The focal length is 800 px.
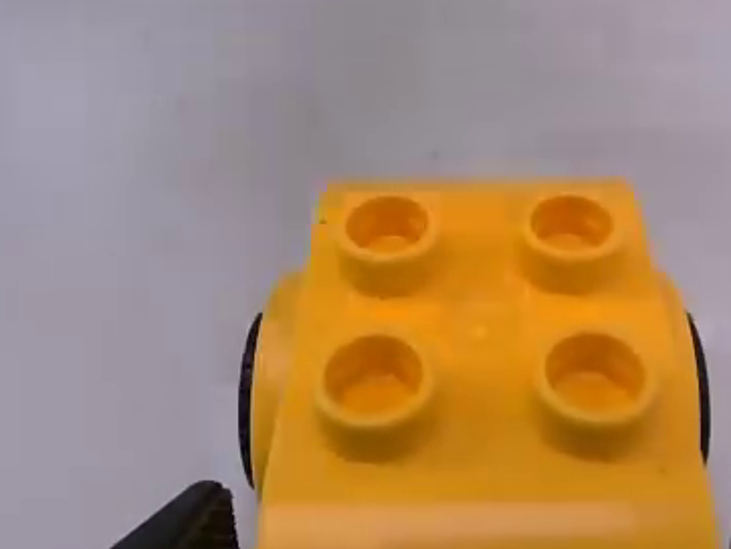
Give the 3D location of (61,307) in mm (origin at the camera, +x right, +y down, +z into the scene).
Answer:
(-54, 6, 152)

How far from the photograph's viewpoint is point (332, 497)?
0.072 meters

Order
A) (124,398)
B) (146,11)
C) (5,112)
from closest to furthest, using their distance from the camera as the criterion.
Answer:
(124,398) < (5,112) < (146,11)

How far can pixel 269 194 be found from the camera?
16.9 cm

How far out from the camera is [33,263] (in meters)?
0.162

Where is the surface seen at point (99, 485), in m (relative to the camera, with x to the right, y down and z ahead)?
(-0.039, 0.031, 0.126)

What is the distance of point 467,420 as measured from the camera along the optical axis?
0.249 feet

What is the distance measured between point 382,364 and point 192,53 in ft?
0.507

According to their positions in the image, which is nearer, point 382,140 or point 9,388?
point 9,388

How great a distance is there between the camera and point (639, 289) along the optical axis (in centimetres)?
8.7

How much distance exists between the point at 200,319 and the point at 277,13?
0.113 meters

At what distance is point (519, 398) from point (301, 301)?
0.087 ft

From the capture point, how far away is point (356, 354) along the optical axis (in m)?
0.081

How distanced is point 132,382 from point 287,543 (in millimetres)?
75

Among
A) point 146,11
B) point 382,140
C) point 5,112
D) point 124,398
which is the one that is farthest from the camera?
point 146,11

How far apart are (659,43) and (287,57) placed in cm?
9.8

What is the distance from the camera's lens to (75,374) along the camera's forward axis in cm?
14.1

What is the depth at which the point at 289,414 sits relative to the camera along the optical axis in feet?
0.261

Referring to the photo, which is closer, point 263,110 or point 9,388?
point 9,388

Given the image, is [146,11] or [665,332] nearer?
[665,332]

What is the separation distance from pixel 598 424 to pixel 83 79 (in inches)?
6.94

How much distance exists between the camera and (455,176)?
6.61 inches

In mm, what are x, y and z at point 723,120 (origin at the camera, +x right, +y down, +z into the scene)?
(83, -36, 173)
